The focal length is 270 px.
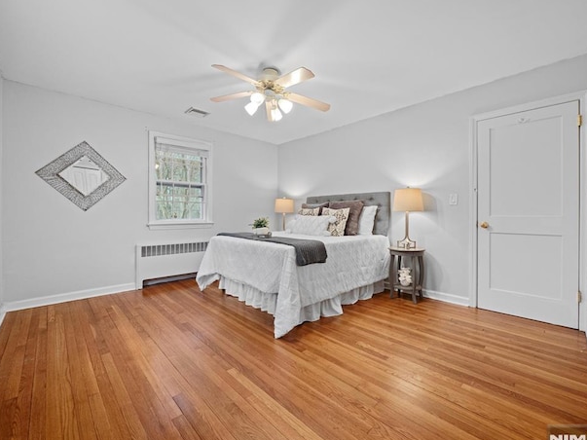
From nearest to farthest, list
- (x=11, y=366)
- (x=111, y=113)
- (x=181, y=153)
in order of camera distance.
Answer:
(x=11, y=366) < (x=111, y=113) < (x=181, y=153)

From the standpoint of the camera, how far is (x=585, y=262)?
234 cm

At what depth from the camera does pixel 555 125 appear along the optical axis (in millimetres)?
2512

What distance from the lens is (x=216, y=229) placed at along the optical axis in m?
4.75

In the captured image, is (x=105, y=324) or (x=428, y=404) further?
(x=105, y=324)

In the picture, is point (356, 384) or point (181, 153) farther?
point (181, 153)

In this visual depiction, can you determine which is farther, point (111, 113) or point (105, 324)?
point (111, 113)

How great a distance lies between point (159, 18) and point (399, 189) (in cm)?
299

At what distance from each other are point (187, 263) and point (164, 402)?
2.98 meters

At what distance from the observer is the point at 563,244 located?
8.10 ft

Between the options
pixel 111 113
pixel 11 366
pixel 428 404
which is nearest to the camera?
pixel 428 404

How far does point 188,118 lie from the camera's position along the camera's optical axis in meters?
4.18

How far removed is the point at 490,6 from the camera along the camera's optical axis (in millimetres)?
1850

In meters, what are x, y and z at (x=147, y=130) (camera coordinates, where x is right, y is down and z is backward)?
(-2.12, -1.30, -3.98)

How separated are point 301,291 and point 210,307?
3.86ft

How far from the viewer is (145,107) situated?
3.76 metres

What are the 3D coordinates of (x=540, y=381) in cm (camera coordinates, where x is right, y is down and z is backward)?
(153, 100, -166)

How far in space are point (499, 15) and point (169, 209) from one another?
173 inches

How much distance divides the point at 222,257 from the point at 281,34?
246 centimetres

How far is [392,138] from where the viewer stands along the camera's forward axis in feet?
12.4

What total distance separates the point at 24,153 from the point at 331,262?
3.61 m

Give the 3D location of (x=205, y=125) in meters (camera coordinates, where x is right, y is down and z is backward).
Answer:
(-1.44, -1.56, -4.48)

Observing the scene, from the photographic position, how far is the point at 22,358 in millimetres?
1978
